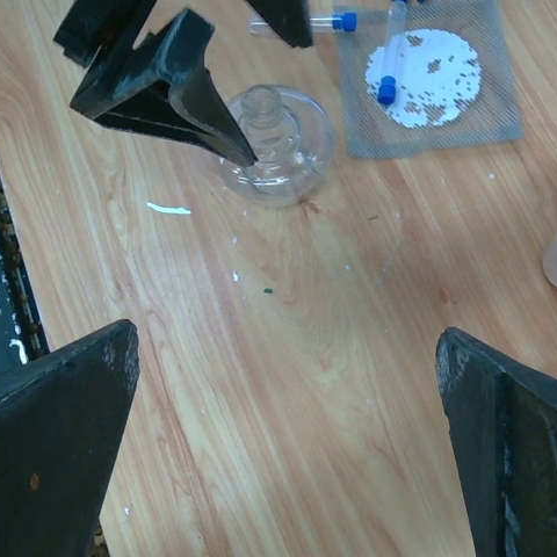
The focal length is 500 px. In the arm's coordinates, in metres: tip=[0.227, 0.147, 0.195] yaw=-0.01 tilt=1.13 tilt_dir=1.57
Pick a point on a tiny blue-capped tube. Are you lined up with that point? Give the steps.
Tiny blue-capped tube: at (340, 22)
Going straight down, the gripper lands at: (302, 373)
Error right in the image ≈ 0.028 m
Error up in the image ≈ 0.249 m
Image right, in the arm's axes = (cos(yaw), sin(yaw)) = (cos(-0.01), sin(-0.01)) = (1.000, -0.010)
Image up, in the arm's axes = (-sin(yaw), cos(yaw)) = (0.010, 1.000)
Move = error right × image right + error up × image up = 0.028 × (1.000, -0.010) + 0.249 × (0.010, 1.000) = (0.030, 0.249) m
New position = tip + move = (0.227, 0.147) + (0.030, 0.249) = (0.257, 0.396) m
Distance to move = √(0.030² + 0.249²) = 0.251 m
Lined up (within 0.02 m)? 0.251 ≥ 0.02, so no
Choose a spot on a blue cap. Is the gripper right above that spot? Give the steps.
Blue cap: at (388, 84)
Going straight down, the gripper lands at: (302, 373)
Error right in the image ≈ 0.061 m
Error up in the image ≈ 0.203 m
Image right, in the arm's axes = (cos(yaw), sin(yaw)) = (cos(-0.01), sin(-0.01)) = (1.000, -0.010)
Image up, in the arm's axes = (-sin(yaw), cos(yaw)) = (0.010, 1.000)
Move = error right × image right + error up × image up = 0.061 × (1.000, -0.010) + 0.203 × (0.010, 1.000) = (0.063, 0.202) m
New position = tip + move = (0.227, 0.147) + (0.063, 0.202) = (0.290, 0.349) m
Distance to move = √(0.063² + 0.202²) = 0.212 m
Lined up (within 0.02 m)? 0.212 ≥ 0.02, so no
